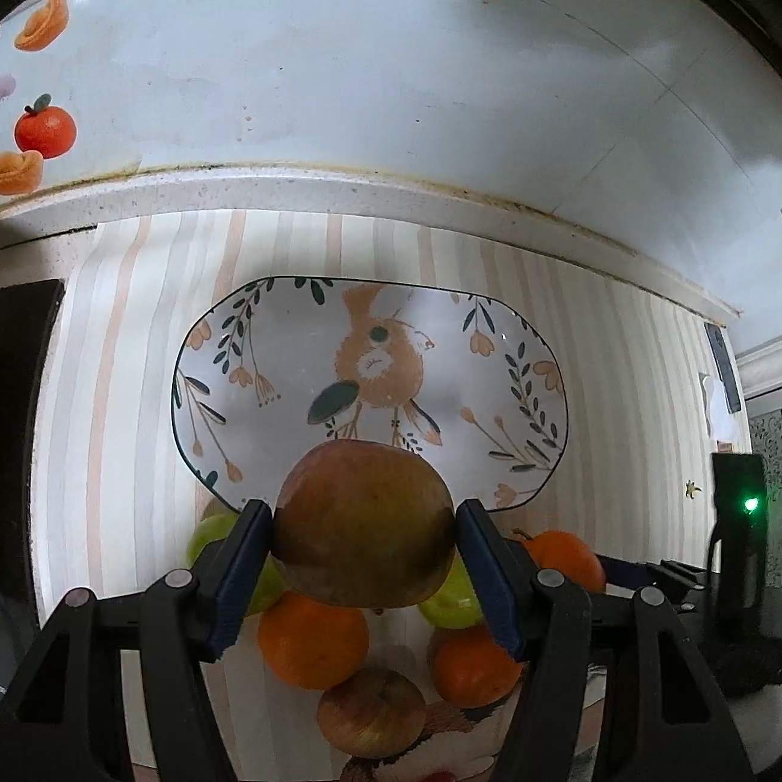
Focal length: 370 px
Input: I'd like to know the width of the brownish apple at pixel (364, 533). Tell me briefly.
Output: About 5.4cm across.
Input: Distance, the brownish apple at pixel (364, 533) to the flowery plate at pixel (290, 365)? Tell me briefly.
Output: Estimated: 16.3cm.
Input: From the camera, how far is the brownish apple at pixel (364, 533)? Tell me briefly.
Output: Close to 9.7cm.
